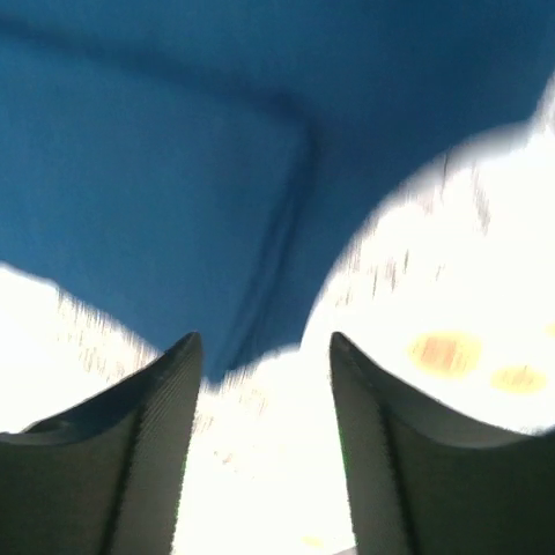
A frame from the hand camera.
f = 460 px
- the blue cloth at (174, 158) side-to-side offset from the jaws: left by 39 mm
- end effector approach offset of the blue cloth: 81 mm
